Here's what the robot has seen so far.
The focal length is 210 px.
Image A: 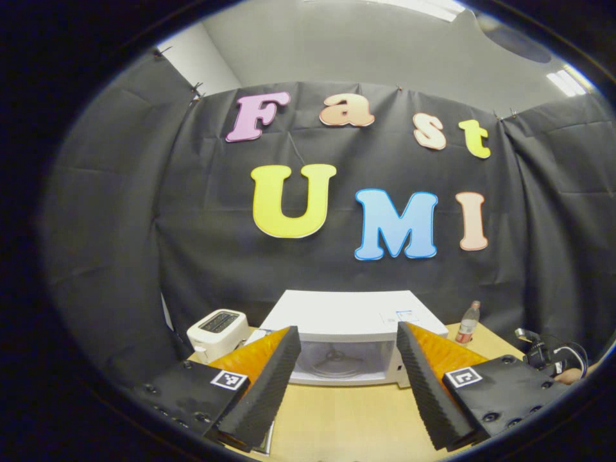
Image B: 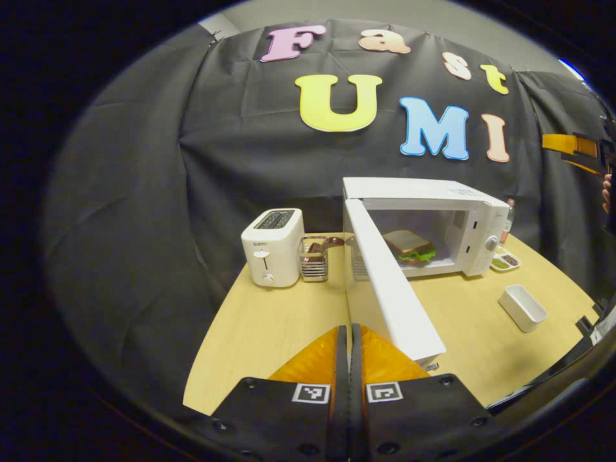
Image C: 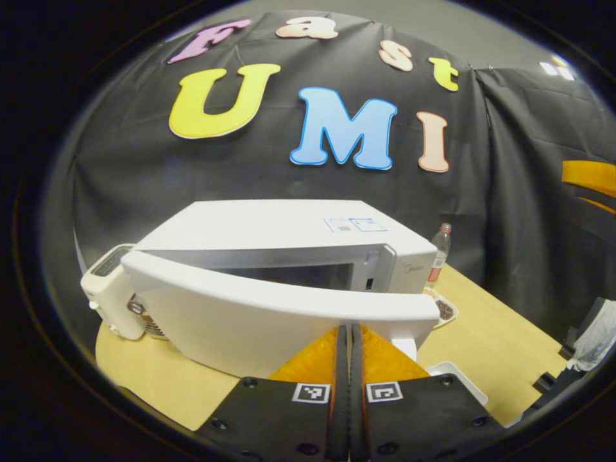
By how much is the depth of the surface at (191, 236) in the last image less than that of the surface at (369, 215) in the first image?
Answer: 0.527 m
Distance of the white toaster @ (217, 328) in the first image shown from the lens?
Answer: About 0.524 m
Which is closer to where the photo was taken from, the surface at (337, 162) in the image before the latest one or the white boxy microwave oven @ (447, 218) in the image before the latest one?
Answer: The white boxy microwave oven @ (447, 218) in the image before the latest one
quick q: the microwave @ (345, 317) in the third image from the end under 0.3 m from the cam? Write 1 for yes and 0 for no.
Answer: 0
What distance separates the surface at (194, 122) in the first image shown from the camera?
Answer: About 0.849 m
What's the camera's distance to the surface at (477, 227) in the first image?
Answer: About 0.706 m
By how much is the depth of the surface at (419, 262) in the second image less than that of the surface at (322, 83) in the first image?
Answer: 0.311 m
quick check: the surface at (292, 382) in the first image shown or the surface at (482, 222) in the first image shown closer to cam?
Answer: The surface at (292, 382) in the first image shown
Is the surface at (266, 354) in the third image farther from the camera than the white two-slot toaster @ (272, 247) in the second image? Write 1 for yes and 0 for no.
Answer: 0
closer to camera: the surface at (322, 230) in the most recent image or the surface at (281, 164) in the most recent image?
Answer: The surface at (322, 230) in the most recent image
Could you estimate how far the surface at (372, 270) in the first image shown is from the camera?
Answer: About 0.770 m
